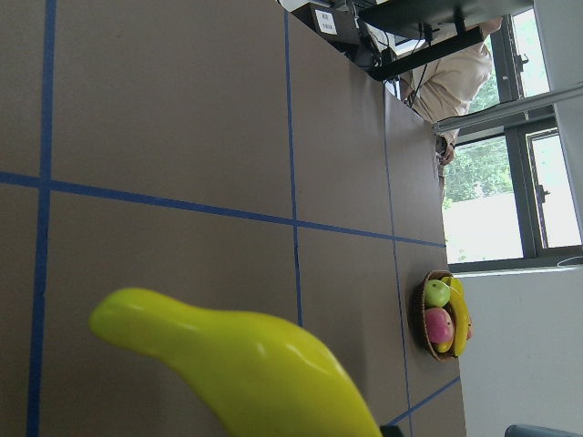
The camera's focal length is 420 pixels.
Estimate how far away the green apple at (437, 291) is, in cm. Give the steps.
Physical size ≈ 6.7 cm
Endpoints: (437, 279), (437, 306)
Size in pixels = 306 - 279 = 27 px
Distance from the camera = focal length · physical size / size in pixels = 420 · 6.7 / 27 = 104.2 cm
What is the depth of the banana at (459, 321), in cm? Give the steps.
Physical size ≈ 16.1 cm
Endpoints: (457, 290), (462, 353)
Size in pixels = √((462 - 457)² + (353 - 290)²) = 63 px
Distance from the camera = focal length · physical size / size in pixels = 420 · 16.1 / 63 = 107.3 cm
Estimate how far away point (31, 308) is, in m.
0.37
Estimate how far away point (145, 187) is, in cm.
48.2
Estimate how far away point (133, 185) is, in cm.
47.0
